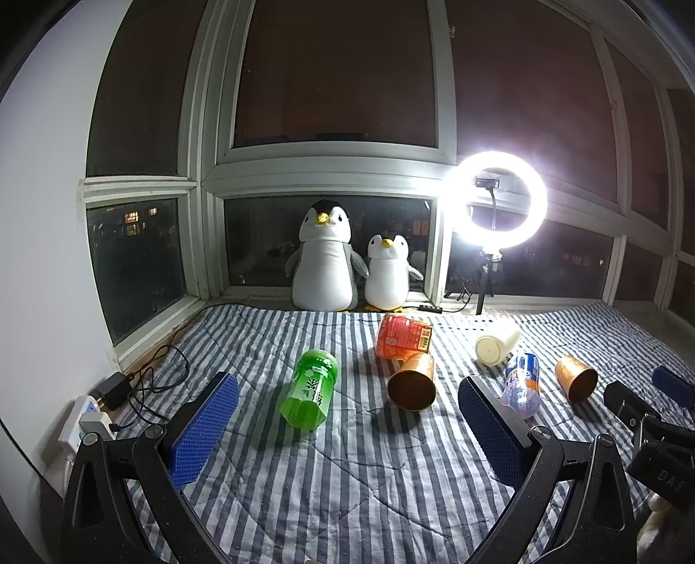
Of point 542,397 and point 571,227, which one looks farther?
point 571,227

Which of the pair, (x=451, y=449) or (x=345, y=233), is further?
(x=345, y=233)

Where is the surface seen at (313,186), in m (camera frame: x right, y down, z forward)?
(-0.102, -0.313, 0.723)

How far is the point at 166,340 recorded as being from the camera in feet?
1.763

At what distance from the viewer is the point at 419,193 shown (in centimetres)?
71.3

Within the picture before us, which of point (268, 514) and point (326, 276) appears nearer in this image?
point (268, 514)

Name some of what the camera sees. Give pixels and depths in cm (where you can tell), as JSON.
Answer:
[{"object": "copper cup", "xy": [413, 380], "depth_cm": 41.3}, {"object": "red-orange cup", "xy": [401, 336], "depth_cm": 48.6}, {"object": "lit ring light", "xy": [498, 200]}, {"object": "striped blanket", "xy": [347, 477], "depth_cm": 27.3}, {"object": "green cup", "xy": [311, 388], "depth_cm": 35.2}, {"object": "white cup", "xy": [498, 341], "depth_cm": 47.1}]

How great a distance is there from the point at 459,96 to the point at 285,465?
3.239 feet

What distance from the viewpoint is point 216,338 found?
1.867 feet

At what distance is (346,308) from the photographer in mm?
753

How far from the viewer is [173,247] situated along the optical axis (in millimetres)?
701

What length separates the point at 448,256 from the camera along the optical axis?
0.781m

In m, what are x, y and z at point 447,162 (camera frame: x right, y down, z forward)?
(0.288, -0.385, 0.670)

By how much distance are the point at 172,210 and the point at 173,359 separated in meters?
0.475

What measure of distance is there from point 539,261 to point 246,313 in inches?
38.43

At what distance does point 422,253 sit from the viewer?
0.829 metres

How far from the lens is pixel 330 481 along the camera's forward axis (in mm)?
266

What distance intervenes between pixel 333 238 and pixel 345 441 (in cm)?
50.4
